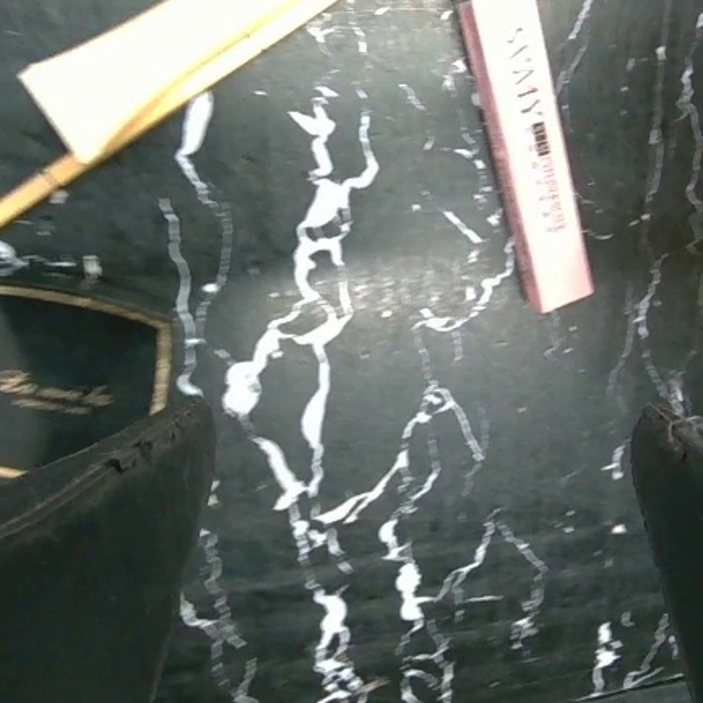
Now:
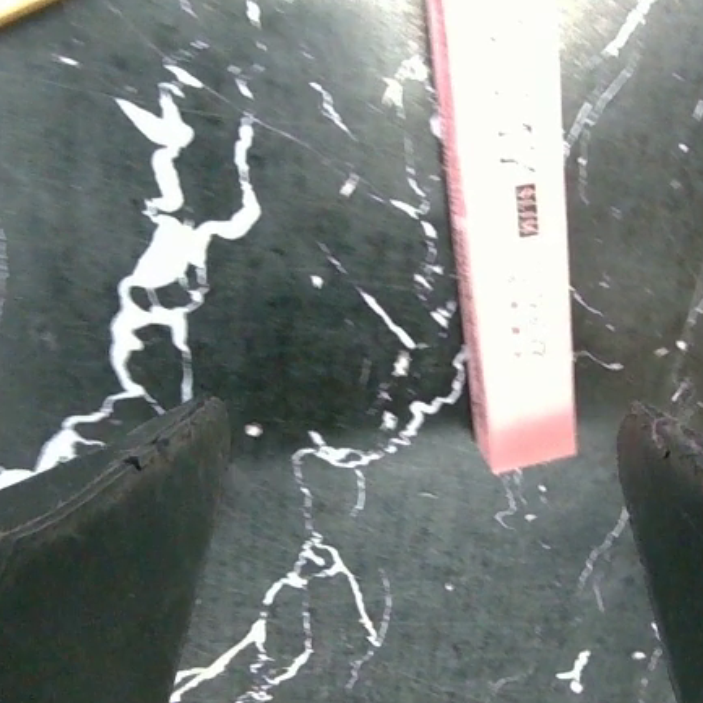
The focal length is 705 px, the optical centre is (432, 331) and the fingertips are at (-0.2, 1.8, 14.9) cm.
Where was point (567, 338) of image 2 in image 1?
[575, 221]
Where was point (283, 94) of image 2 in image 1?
[384, 94]
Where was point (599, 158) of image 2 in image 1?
[576, 103]
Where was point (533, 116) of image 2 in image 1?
[536, 82]
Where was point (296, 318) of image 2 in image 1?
[405, 233]
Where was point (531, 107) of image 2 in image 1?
[535, 77]
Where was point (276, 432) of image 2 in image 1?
[400, 313]
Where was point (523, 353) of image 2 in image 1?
[552, 228]
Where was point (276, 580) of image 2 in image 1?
[410, 419]
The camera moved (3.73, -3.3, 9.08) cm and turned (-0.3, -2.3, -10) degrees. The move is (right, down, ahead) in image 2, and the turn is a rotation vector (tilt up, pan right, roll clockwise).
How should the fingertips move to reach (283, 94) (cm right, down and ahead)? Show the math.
In image 1: (384, 94)
Lens distortion: small
With the camera's turn undone = (384, 94) rotated by (0.3, 2.3, 10) degrees = (454, 88)
Disparity in x = 454 − 283 = 171 px
Pixels from centre = 454 − 432 = 22 px
Depth = (focal length × move right − pixels from centre × move ahead) ÷ disparity = (705 × 3.73 − 22 × 9.08) ÷ 171 = (2629.65 − 199.76) ÷ 171 = 2429.89 ÷ 171 = 14.2 cm
Right of the camera = (x − centre x) × depth ÷ focal length = (283 − 432) × 14.2 ÷ 705 = -3.0 cm
Down from the camera = (y − centre y) × depth ÷ focal length = (94 − 331) × 14.2 ÷ 705 = -4.8 cm
From the fingertips = (right, down, depth) − fingertips = (-3.0, -4.8, 14.2) − (-0.2, 1.8, 14.9) = (-2.8, -6.6, -0.7) cm
Between the fingers? no
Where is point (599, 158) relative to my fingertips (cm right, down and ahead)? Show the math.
In image 1: (576, 103)
Lens distortion: small
With the camera's turn undone = (576, 103) rotated by (0.3, 2.3, 10) degrees = (644, 128)
Disparity in x = 644 − 599 = 45 px
Pixels from centre = 644 − 432 = 212 px
Depth = (focal length × move right − pixels from centre × move ahead) ÷ disparity = (705 × 3.73 − 212 × 9.08) ÷ 45 = (2629.65 − 1924.96) ÷ 45 = 704.69 ÷ 45 = 15.7 cm
Right of the camera = (x − centre x) × depth ÷ focal length = (599 − 432) × 15.7 ÷ 705 = 3.7 cm
Down from the camera = (y − centre y) × depth ÷ focal length = (158 − 331) × 15.7 ÷ 705 = -3.9 cm
From the fingertips = (right, down, depth) − fingertips = (3.7, -3.9, 15.7) − (-0.2, 1.8, 14.9) = (3.9, -5.7, 0.8) cm
Between the fingers? no
